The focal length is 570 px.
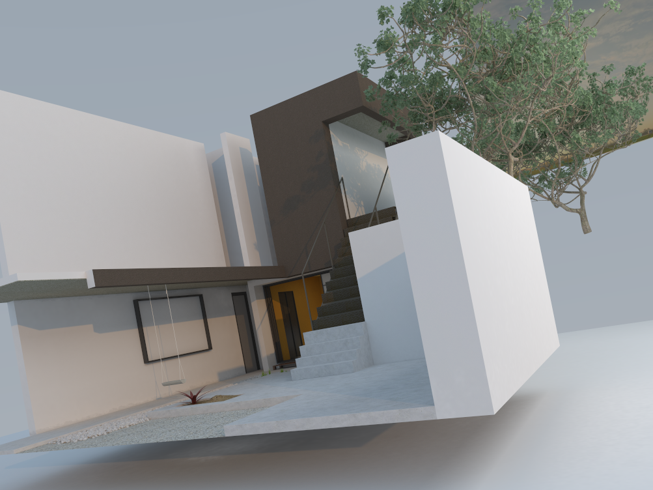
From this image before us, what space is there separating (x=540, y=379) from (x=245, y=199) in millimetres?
8041

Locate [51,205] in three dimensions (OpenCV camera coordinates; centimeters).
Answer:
(-489, -69, 1035)

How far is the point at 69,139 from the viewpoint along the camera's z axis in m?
11.1

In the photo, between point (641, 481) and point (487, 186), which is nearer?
point (641, 481)

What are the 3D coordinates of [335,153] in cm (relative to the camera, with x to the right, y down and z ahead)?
(20, -197, 1271)

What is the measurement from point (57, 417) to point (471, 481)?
7.35 m

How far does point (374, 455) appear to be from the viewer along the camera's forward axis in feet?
21.1

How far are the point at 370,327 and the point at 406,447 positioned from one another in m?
3.13

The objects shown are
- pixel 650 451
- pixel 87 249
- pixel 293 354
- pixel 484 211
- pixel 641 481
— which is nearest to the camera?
pixel 641 481

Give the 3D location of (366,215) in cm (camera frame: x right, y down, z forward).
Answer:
(83, -61, 1218)

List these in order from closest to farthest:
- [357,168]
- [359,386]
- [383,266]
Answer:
[359,386], [383,266], [357,168]

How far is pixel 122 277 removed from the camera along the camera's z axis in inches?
347

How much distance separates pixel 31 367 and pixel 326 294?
512 centimetres

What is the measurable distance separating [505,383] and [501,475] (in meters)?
0.81

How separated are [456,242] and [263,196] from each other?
12.1m

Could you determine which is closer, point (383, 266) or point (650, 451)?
point (650, 451)

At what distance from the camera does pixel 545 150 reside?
54.5 feet

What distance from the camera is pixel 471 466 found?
17.5 ft

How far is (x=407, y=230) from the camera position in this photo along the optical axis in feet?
16.2

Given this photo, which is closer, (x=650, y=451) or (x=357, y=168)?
(x=650, y=451)

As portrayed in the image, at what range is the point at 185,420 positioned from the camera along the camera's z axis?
302 inches

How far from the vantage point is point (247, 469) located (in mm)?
6899

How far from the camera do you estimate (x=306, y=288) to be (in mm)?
15703
